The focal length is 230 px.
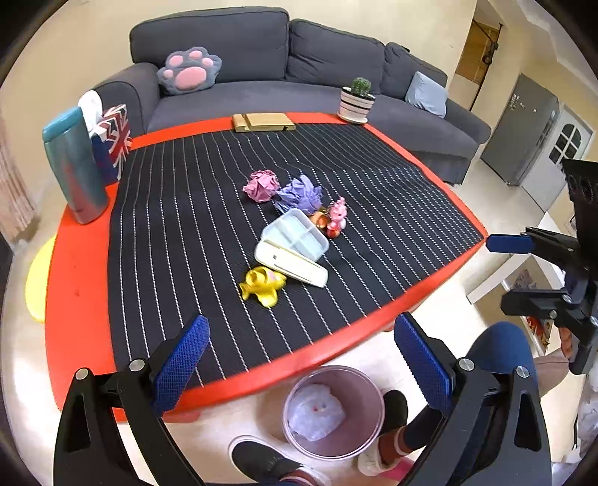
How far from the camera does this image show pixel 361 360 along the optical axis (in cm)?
64.0

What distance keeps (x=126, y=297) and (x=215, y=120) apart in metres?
0.433

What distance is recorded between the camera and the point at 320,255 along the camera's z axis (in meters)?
0.240

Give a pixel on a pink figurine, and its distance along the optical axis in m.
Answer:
(335, 219), 0.255 m

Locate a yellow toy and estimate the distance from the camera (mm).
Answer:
(262, 286), 192 mm

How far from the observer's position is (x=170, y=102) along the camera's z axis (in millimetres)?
621

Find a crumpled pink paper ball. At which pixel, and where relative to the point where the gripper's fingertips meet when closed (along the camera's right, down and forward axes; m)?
[261,185], offset (-0.047, -0.115, 0.130)

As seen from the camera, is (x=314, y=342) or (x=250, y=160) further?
(x=250, y=160)

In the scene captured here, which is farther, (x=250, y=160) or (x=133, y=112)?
(x=133, y=112)

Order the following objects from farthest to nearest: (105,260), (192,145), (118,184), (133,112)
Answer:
(133,112) > (192,145) > (118,184) > (105,260)

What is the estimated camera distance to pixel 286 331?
7.57 inches

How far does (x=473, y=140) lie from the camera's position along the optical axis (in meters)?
1.199

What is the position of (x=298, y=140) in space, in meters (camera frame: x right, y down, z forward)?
(-0.005, -0.226, 0.420)

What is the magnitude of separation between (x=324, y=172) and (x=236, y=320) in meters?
0.260

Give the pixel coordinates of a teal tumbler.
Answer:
(75, 165)

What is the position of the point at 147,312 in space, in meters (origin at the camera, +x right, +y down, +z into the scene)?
(-0.145, 0.056, 0.175)

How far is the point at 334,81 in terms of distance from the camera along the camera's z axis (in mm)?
1020

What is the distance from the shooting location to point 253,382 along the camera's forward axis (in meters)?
0.161

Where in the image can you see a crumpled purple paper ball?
[299,193]

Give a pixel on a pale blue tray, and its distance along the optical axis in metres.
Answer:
(295, 234), 0.240 metres

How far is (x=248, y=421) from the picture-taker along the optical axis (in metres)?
0.482

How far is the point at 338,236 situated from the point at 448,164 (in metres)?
1.541

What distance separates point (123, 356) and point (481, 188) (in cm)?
258.9
